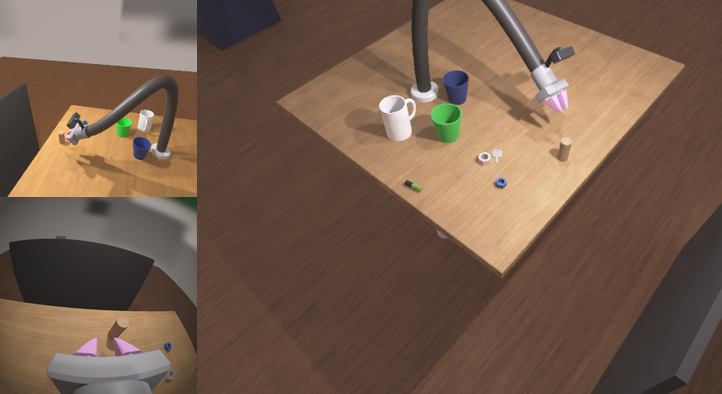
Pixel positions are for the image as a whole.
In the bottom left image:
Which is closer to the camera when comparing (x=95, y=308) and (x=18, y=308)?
(x=18, y=308)

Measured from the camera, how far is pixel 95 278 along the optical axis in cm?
62.1

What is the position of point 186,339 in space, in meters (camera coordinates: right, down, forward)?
(0.382, 0.188, 0.248)

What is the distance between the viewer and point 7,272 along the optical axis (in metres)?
1.613

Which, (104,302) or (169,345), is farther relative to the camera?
(104,302)

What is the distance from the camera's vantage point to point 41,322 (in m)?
0.208

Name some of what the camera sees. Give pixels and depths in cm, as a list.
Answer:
- nut (167, 375): 13.4 cm
- cylinder (118, 327): 18.4 cm

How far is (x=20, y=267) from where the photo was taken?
476 mm

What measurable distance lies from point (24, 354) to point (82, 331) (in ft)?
0.521

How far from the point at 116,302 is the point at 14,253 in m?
0.883

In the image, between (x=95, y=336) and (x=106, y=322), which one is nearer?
(x=95, y=336)

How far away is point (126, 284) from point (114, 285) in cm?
9.6

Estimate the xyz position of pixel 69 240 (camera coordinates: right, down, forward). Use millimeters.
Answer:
(-155, -299, 432)

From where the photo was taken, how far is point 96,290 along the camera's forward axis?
2.264 ft

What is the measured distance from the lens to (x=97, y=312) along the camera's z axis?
0.912 ft

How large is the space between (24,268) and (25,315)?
1.577ft

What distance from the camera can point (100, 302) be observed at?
2.560 feet

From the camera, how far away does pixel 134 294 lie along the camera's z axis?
0.758m
